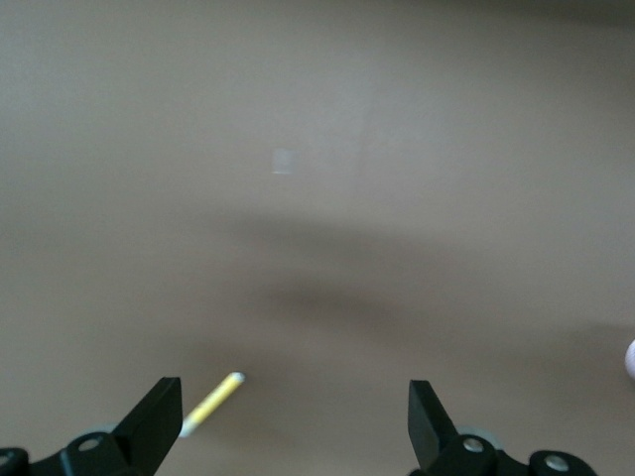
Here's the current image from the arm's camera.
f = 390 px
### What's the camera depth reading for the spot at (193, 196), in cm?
49.9 cm.

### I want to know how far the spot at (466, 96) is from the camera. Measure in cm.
45.5 cm.

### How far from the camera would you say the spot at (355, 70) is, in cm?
45.8 cm.

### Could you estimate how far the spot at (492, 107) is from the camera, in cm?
45.5 cm.

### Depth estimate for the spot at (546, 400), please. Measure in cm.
51.8 cm.

